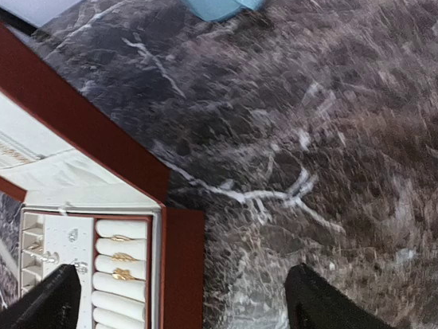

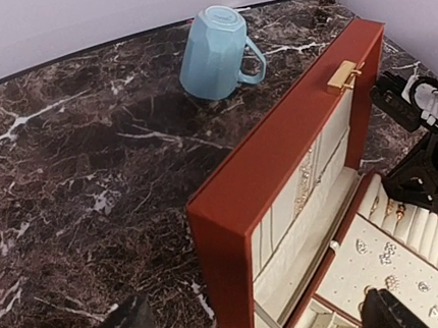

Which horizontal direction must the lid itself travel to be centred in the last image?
left

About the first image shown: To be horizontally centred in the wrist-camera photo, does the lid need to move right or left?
right

